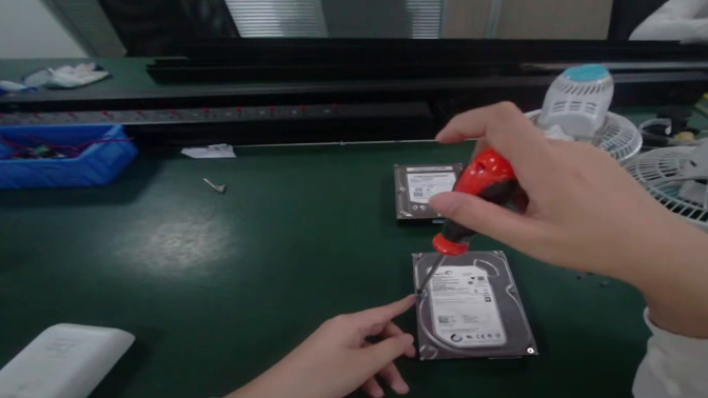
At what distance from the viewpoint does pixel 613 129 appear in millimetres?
467

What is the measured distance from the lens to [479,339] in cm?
24.7

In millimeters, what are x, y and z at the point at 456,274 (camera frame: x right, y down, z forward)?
(103, 100, 313)

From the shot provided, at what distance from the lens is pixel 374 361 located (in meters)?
0.217

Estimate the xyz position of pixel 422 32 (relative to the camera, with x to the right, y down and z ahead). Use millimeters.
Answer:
(512, -1537, 2630)

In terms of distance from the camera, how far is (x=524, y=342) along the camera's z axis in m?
0.239

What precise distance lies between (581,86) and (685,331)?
0.425 meters

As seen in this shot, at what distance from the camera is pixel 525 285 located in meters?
0.291

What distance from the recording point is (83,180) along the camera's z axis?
54.7 centimetres

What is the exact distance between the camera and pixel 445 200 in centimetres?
16.1

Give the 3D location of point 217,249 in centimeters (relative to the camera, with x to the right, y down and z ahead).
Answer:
(-15.4, 8.0, 41.3)

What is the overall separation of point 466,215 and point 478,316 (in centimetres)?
17.8

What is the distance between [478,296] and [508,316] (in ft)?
0.117

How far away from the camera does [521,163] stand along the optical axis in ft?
0.478

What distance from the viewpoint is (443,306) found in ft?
0.923
